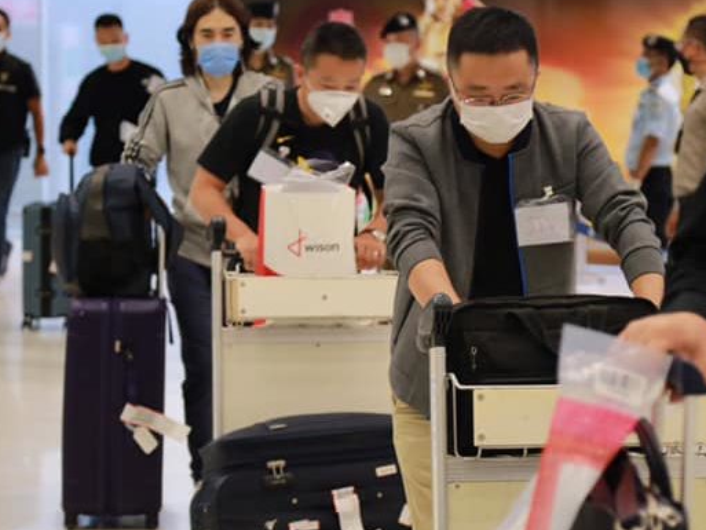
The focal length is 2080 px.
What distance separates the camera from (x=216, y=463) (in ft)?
18.2

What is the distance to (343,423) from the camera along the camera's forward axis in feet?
18.3

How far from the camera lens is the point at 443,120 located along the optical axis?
4.08 m

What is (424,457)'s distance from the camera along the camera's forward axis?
4.04m

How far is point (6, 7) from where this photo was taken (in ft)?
64.3

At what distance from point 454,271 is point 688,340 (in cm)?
184

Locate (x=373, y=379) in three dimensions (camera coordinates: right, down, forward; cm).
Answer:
(6, 32, 578)

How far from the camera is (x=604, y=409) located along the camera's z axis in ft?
7.31

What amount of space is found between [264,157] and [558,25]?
9150 millimetres

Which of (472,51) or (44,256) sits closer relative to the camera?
(472,51)

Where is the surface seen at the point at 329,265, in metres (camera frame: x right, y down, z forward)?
(-0.06, 0.00, 5.47)

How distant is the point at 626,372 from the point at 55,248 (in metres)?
4.90

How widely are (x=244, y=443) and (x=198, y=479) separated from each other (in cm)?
155

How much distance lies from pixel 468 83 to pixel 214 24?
322cm

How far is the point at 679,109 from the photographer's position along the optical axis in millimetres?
13328

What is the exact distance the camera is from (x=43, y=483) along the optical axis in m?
7.59

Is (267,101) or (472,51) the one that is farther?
(267,101)

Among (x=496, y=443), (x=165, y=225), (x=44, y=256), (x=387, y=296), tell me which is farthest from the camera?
(x=44, y=256)

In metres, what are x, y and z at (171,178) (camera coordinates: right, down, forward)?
(-0.61, -0.29, 7.01)

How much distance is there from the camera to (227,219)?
19.1ft

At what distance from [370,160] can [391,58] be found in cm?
631

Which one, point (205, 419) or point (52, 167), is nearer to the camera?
point (205, 419)

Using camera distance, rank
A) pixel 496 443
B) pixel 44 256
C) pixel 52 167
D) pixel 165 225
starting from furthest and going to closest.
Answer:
pixel 52 167 > pixel 44 256 > pixel 165 225 > pixel 496 443
